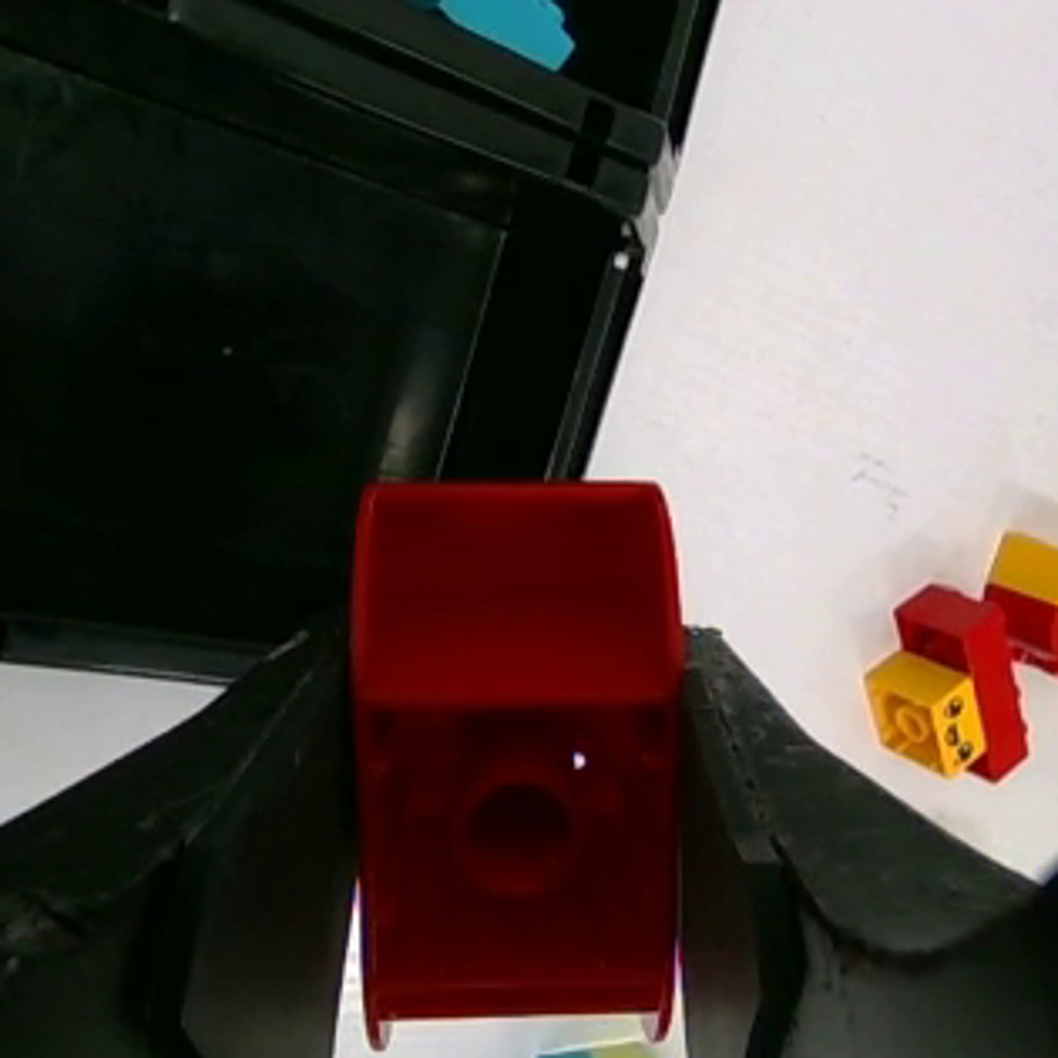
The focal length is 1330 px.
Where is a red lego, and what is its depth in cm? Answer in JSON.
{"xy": [515, 606], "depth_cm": 14.1}
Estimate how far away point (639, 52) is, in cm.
31.7
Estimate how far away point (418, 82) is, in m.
0.24
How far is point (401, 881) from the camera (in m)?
0.13
